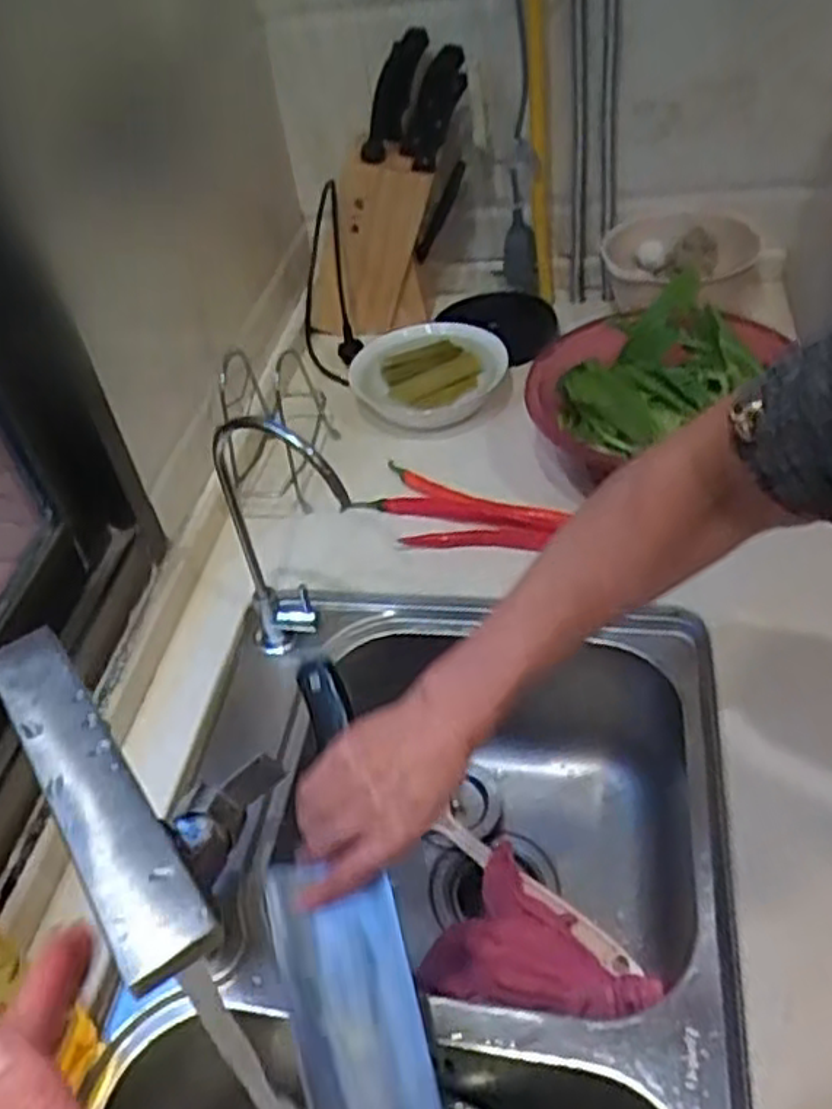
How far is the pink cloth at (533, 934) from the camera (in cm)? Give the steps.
Edge pixels: (491, 851), (658, 1002)
Real span ≈ 18.0 cm
Span in the image = √((658 - 491)² + (1002 - 851)²) = 225 px
Focal length ≈ 900 px
Depth = focal length × real span / span in the image = 900 × 18.0 / 225 = 72.0 cm
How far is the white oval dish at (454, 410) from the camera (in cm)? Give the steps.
Edge pixels: (348, 375), (507, 375)
Real span ≈ 17.7 cm
Span in the image = 507 - 348 = 159 px
Depth = focal length × real span / span in the image = 900 × 17.7 / 159 = 100.2 cm
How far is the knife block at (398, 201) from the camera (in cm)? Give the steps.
Edge pixels: (418, 27), (359, 337)
Real span ≈ 36.3 cm
Span in the image = √((418 - 359)² + (337 - 27)²) = 316 px
Depth = focal length × real span / span in the image = 900 × 36.3 / 316 = 103.4 cm
